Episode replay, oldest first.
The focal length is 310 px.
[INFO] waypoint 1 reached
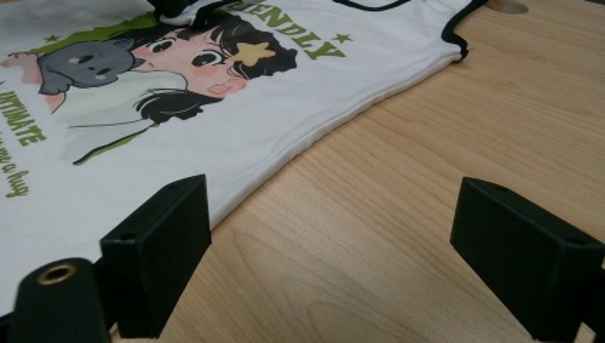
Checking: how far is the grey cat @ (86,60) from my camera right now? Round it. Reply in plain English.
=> The depth of the grey cat @ (86,60) is 23 cm.
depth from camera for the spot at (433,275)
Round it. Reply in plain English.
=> The camera is separated from the spot at (433,275) by 13 cm.
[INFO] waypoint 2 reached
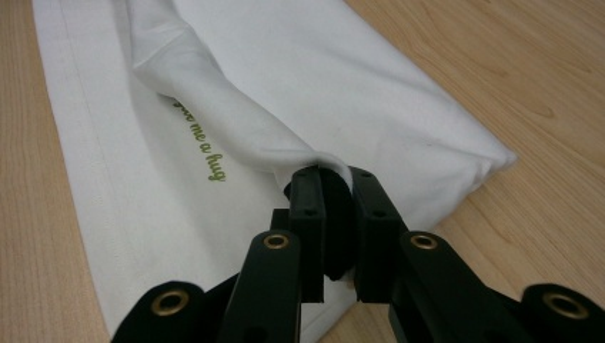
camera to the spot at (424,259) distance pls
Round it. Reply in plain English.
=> Relative to the camera, the spot at (424,259) sits at a depth of 7 cm.
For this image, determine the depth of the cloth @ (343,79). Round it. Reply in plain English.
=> Looking through the camera, the cloth @ (343,79) is about 20 cm away.
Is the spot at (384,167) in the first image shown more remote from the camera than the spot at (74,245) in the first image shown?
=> yes
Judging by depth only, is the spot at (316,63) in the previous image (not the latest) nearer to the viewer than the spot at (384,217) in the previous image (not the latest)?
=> no
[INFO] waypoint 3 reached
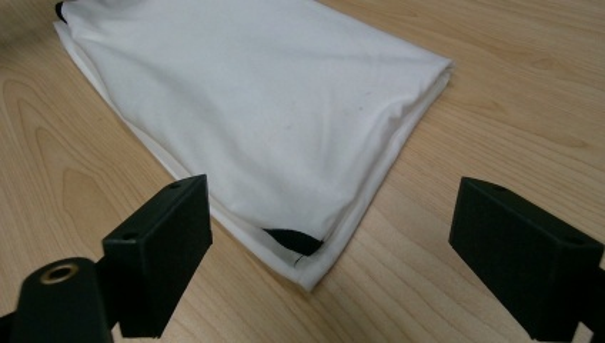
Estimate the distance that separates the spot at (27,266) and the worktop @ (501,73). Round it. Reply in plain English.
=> From the spot at (27,266) to the worktop @ (501,73) it is 32 cm.
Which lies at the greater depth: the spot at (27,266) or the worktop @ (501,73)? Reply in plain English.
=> Between the spot at (27,266) and the worktop @ (501,73), the more distant from the lens is the worktop @ (501,73).
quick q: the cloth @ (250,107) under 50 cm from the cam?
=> yes
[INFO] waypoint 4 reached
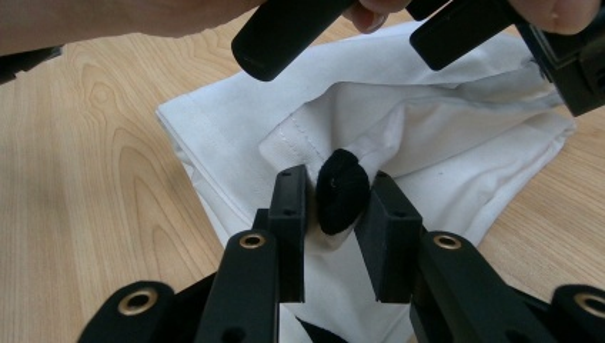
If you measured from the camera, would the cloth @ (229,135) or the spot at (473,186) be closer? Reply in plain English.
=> Out of the cloth @ (229,135) and the spot at (473,186), closest to the camera is the spot at (473,186).
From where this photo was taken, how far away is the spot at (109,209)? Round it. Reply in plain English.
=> The spot at (109,209) lies at roughly 19 cm from the camera.
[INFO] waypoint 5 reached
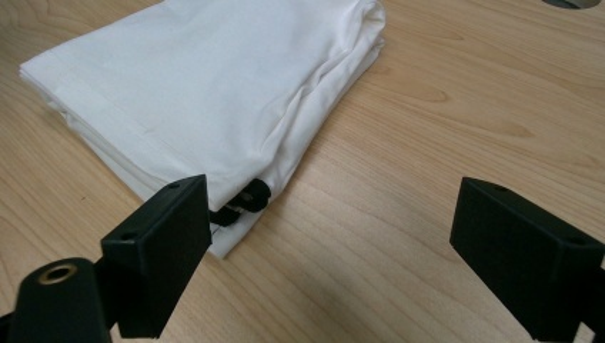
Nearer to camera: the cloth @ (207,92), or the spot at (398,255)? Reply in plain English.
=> Comparing the cloth @ (207,92) with the spot at (398,255), the nearer to the camera is the spot at (398,255).
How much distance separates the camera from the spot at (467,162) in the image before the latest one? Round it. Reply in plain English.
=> The distance between the lens and the spot at (467,162) in the image before the latest one is 16 cm.
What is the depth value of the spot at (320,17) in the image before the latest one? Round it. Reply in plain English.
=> The camera is separated from the spot at (320,17) in the image before the latest one by 11 cm.
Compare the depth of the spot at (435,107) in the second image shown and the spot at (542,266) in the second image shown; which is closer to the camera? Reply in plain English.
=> Between the spot at (435,107) in the second image shown and the spot at (542,266) in the second image shown, the one closer to the camera is the spot at (542,266) in the second image shown.
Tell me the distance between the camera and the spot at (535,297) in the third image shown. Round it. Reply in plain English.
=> The camera's distance to the spot at (535,297) in the third image shown comes out to 7 cm.
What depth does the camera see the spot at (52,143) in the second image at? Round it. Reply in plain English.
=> The spot at (52,143) in the second image sits 17 cm from the camera.
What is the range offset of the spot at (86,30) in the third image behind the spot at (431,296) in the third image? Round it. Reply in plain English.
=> The distance from the camera to the spot at (86,30) in the third image exceeds that to the spot at (431,296) in the third image by 16 cm.
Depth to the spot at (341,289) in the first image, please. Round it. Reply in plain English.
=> The spot at (341,289) in the first image sits 12 cm from the camera.
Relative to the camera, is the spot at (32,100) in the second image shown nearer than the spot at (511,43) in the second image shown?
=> yes
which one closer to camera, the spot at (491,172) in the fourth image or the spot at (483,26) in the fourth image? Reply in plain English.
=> From the camera's viewpoint, the closer of the spot at (491,172) in the fourth image and the spot at (483,26) in the fourth image is the spot at (483,26) in the fourth image.
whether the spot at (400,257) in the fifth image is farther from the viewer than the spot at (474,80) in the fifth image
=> no
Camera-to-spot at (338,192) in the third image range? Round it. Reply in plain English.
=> The image puts the spot at (338,192) in the third image at a depth of 16 cm.
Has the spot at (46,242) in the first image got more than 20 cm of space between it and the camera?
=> no
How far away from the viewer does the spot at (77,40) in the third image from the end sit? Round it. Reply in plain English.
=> In camera coordinates, the spot at (77,40) in the third image from the end has a depth of 28 cm.
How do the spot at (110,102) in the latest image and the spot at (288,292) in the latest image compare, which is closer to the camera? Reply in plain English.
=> In the depth comparison of the spot at (110,102) in the latest image and the spot at (288,292) in the latest image, the closer one is the spot at (288,292) in the latest image.
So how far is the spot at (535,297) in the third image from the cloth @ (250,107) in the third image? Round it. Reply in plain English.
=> The 3D distance between the spot at (535,297) in the third image and the cloth @ (250,107) in the third image comes to 19 cm.
